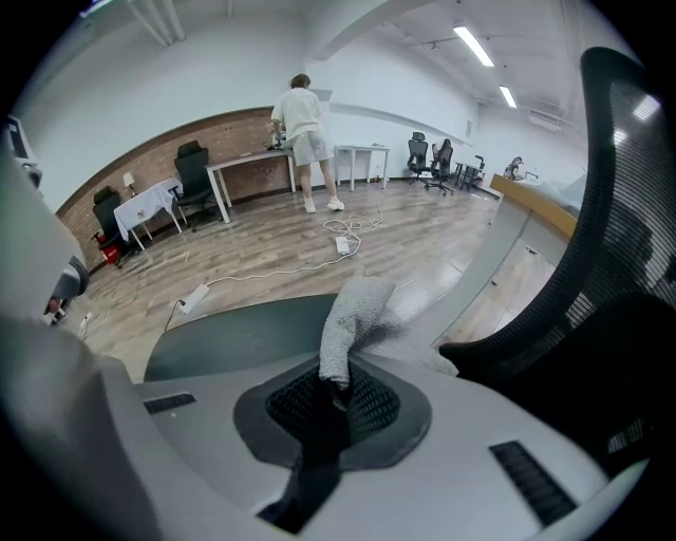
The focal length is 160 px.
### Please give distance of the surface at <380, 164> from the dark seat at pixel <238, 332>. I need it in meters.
3.79 metres.

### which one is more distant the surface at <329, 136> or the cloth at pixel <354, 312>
The surface at <329, 136>.

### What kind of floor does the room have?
Wood-look plank flooring

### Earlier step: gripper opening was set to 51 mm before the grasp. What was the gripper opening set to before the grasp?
51 mm

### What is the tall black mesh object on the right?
It is the back of an office chair.

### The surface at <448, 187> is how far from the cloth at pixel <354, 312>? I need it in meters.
4.63 metres.

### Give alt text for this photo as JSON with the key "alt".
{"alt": "Fisheye view of a gripper holding a grey fuzzy cloth in a large room, with a person standing at a white table"}

